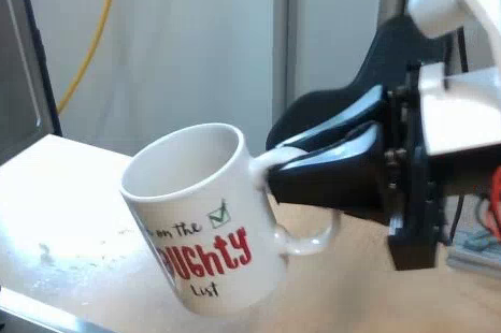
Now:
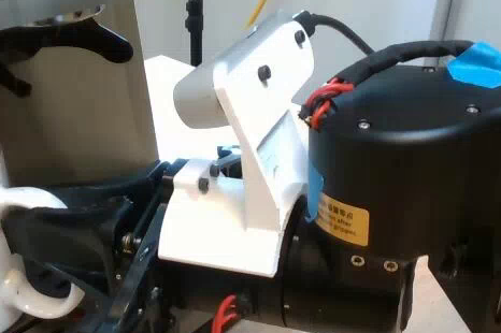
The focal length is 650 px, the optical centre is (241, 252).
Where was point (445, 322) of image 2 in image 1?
out of view
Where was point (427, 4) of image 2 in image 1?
[265, 5]
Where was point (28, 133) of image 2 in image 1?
out of view
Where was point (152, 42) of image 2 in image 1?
hidden
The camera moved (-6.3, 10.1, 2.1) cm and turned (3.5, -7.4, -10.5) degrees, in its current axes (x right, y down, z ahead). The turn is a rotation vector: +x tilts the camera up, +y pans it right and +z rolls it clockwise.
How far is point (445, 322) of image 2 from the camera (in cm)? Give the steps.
Match in image 1: out of view, so can't triangulate
Estimated depth ~ 46.7 cm
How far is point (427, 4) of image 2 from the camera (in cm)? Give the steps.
Match in image 1: (265, 5)
Lens distortion: small
Without the rotation = (265, 5) rotated by (-3.5, 7.4, 10.5) degrees = (389, 62)
Disparity in y = 62 - 4 = 58 px
Pixels from centre = 62 - 252 = -190 px
Depth = (focal length * move down - pixels from centre * move ahead) / disparity = (650 * 10.1 - (-190) * 2.1) / 58 = (6565 - (-399)) / 58 = 6964 / 58 = 120.1 cm
